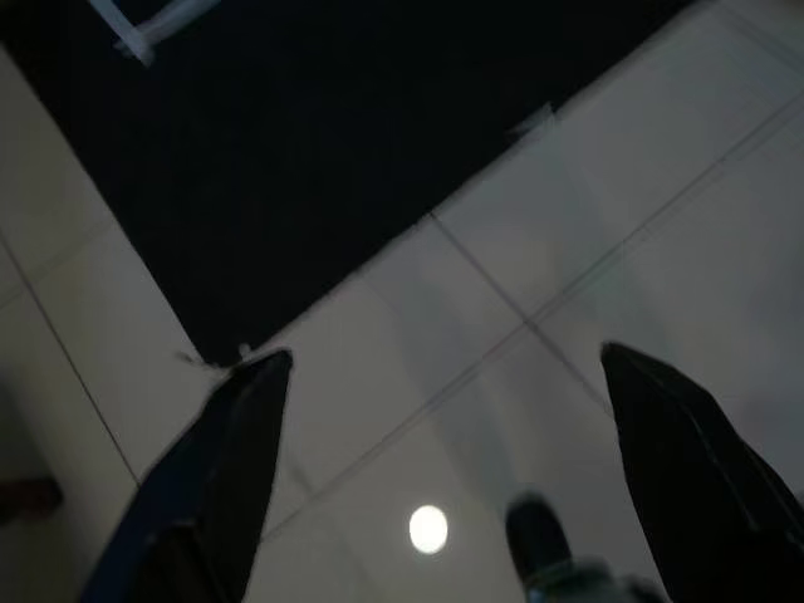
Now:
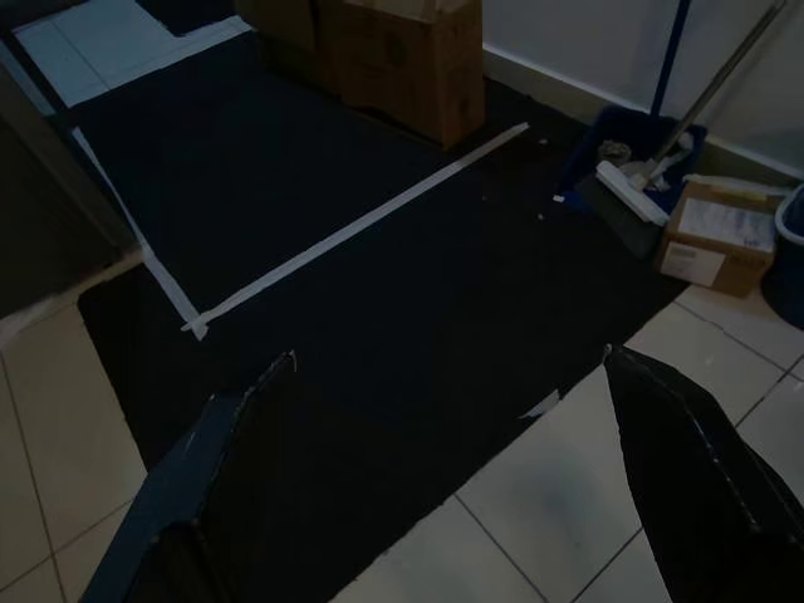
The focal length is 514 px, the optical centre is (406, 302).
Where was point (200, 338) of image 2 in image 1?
[147, 65]
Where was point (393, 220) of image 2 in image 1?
out of view
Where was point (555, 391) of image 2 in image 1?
[547, 103]
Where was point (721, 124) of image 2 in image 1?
out of view
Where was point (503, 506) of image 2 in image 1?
[480, 224]
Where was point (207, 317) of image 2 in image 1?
[148, 32]
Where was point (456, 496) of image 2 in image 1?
[434, 218]
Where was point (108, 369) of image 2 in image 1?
[45, 100]
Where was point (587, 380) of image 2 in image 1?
[585, 92]
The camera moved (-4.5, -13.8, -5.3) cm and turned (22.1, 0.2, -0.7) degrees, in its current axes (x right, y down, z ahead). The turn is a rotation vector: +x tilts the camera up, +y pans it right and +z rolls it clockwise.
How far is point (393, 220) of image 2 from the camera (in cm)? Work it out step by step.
In image 1: out of view, so can't triangulate
Estimated depth ~ 121.4 cm
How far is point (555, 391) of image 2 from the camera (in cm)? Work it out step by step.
In image 1: (547, 103)
Lens distortion: small
Without the rotation = (547, 103) rotated by (-22.1, -0.2, 0.7) degrees = (537, 312)
Shift in y = 312 - 391 = -79 px
Pixels from centre = 312 - 302 = 10 px
Depth = (focal length * move down - pixels from centre * move ahead) / shift = (514 * (-13.8) - 10 * (-5.3)) / (-79) = (-7093.2 - (-53)) / (-79) = -7040.2 / (-79) = 89.1 cm
